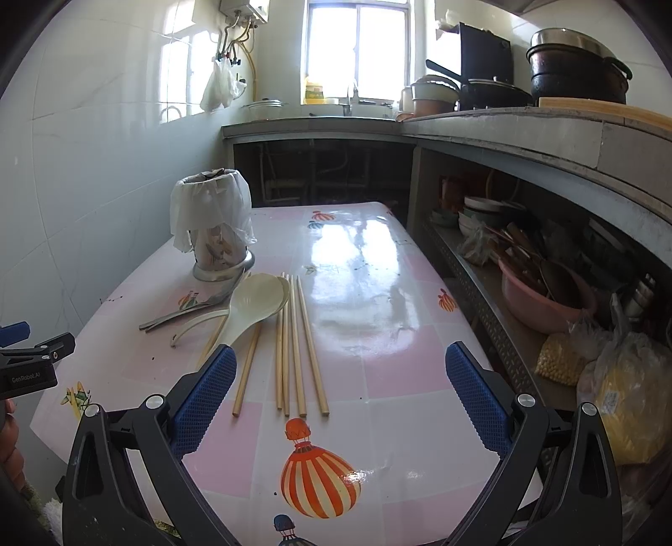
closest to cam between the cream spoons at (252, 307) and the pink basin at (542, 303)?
The cream spoons, I think.

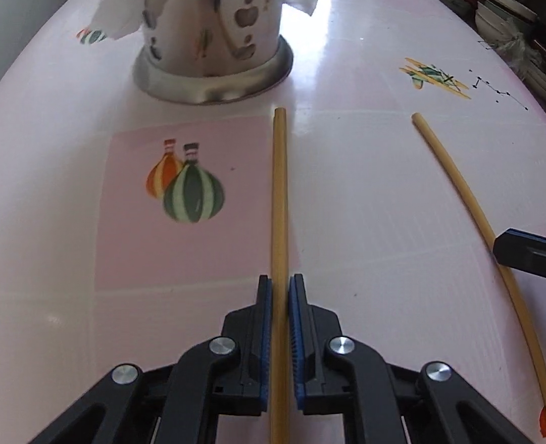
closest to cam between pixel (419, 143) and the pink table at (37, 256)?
The pink table at (37, 256), I think.

